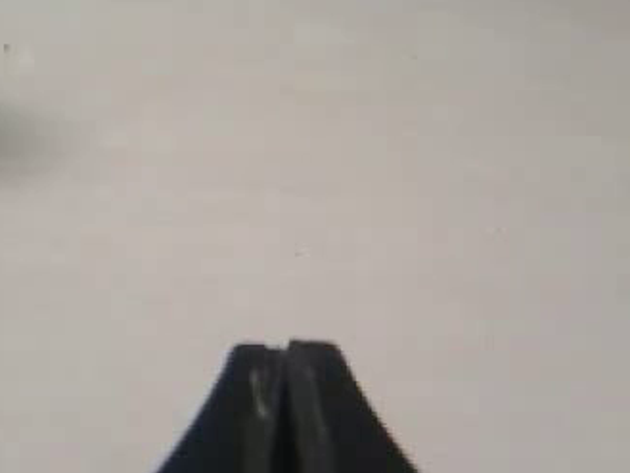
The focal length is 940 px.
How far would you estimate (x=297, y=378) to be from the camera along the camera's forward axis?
4.18 inches

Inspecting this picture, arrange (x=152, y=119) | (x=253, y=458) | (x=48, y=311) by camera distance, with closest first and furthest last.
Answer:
(x=253, y=458)
(x=48, y=311)
(x=152, y=119)

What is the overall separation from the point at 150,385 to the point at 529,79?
317mm

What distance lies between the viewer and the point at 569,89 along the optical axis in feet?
1.803

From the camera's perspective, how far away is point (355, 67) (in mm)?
536

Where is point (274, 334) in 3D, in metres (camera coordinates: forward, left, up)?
(0.365, 0.015, -0.037)

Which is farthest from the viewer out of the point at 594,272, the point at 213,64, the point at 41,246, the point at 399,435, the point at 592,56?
the point at 592,56

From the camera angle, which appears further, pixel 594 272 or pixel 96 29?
pixel 96 29

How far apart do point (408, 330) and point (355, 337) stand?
23 mm

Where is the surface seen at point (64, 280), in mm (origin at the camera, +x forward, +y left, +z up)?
(372, 99, -17)

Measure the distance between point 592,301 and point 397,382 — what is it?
0.340ft

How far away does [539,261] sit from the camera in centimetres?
42.3

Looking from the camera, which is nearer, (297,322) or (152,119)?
(297,322)

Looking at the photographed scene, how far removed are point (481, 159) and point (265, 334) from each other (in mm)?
172

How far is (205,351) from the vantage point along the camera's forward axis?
1.160 feet

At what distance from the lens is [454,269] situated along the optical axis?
410mm

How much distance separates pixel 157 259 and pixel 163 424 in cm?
8.3

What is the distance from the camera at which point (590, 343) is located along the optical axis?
0.386m

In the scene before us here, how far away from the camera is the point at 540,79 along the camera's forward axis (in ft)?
1.815

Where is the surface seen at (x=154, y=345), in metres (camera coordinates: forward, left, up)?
(0.353, 0.060, -0.040)

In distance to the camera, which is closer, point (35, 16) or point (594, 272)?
point (594, 272)

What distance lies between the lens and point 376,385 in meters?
0.352

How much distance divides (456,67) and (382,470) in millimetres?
486
